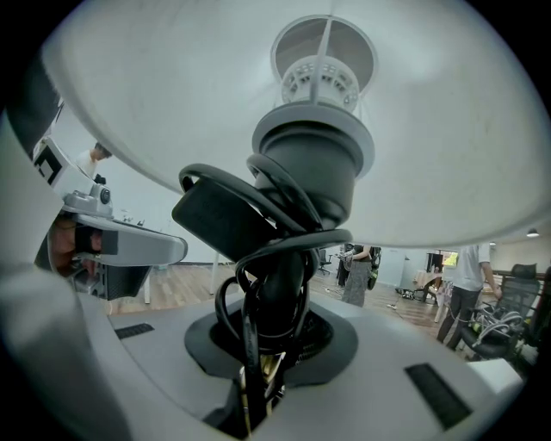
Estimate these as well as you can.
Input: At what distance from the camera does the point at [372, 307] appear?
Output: About 6.3 ft.
